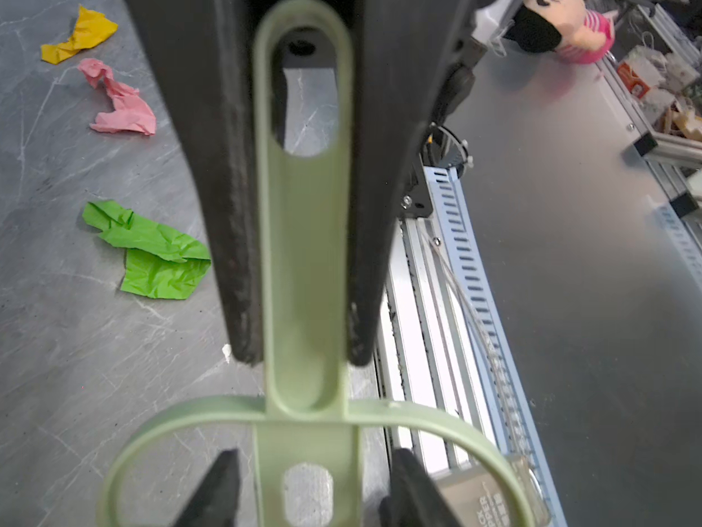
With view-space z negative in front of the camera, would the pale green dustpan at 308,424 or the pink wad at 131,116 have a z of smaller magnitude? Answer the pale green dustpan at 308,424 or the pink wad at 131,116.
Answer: the pale green dustpan
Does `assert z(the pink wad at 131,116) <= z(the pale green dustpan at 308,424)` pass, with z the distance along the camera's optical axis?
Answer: no
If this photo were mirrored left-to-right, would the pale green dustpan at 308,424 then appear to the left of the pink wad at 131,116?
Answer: yes
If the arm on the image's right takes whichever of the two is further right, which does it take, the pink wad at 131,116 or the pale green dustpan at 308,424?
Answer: the pale green dustpan
